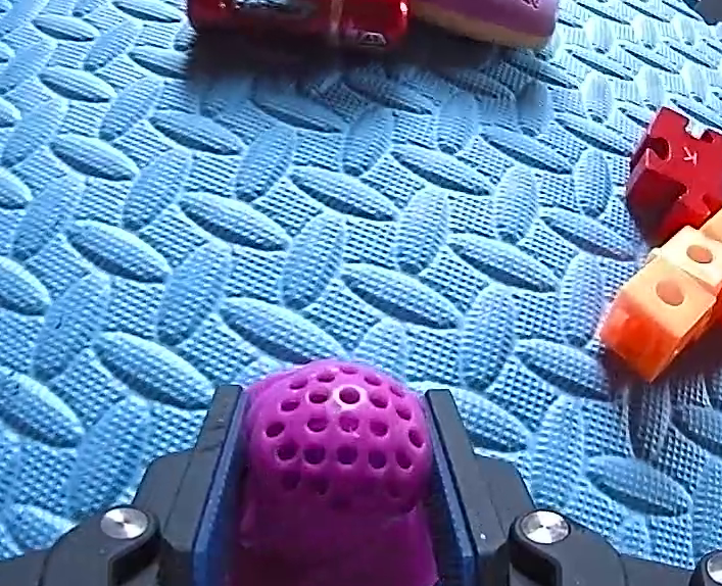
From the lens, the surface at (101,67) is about 7.4 inches away.
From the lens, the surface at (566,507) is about 5.3 inches away.
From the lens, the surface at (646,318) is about 5.5 inches away.
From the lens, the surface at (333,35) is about 7.4 inches away.
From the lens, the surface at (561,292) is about 6.6 inches away.
